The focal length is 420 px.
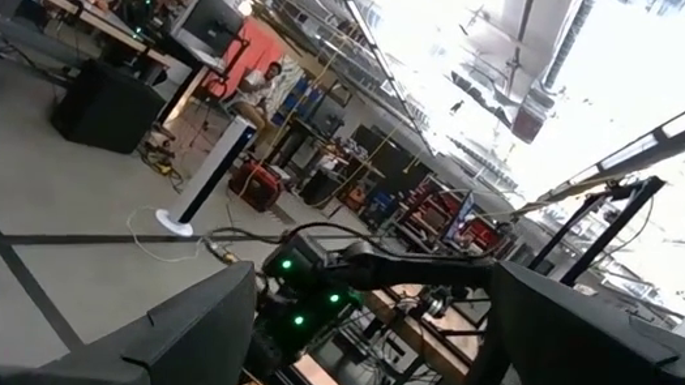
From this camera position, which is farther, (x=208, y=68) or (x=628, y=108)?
(x=208, y=68)

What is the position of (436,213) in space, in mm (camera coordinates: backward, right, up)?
(-3695, 818, -185)

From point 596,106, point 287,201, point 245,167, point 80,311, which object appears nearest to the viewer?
point 80,311

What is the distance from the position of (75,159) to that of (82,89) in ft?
1.81

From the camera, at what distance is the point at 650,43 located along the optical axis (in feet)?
8.55

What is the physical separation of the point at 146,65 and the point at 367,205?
2.89 metres

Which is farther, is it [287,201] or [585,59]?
[287,201]

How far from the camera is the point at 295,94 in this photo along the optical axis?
5235 millimetres

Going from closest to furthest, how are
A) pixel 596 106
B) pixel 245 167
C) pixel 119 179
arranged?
pixel 119 179, pixel 596 106, pixel 245 167

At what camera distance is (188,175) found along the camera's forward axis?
3931mm

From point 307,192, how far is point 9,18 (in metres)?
3.39

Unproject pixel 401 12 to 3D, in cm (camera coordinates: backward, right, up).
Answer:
(-498.8, 68.0, 208.9)

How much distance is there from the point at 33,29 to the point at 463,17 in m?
3.73

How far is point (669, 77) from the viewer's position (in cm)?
270.5

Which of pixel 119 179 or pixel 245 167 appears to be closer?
pixel 119 179

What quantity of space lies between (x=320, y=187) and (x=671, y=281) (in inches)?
155.78

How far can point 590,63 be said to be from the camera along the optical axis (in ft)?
10.91

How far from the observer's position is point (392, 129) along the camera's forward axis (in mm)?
5294

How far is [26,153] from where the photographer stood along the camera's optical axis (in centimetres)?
253.2

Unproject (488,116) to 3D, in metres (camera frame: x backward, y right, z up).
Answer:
(-4.984, 1.707, 0.882)

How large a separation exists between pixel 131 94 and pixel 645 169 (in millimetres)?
3705

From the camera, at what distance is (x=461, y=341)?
6.231 feet

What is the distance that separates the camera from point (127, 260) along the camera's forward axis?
2.30m
